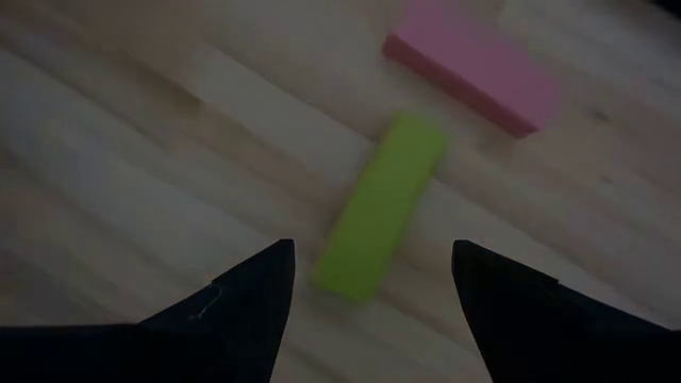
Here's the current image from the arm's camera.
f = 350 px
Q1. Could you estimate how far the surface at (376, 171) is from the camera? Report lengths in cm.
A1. 13.7

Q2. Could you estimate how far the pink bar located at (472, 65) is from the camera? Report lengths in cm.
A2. 14.2

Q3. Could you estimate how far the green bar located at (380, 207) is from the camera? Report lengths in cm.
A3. 13.3

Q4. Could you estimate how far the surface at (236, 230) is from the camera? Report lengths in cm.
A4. 14.3

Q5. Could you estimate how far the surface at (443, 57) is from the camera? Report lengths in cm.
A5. 14.2

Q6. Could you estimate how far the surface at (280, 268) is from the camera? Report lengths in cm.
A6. 8.7

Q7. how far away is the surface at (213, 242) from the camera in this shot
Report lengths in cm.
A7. 14.2

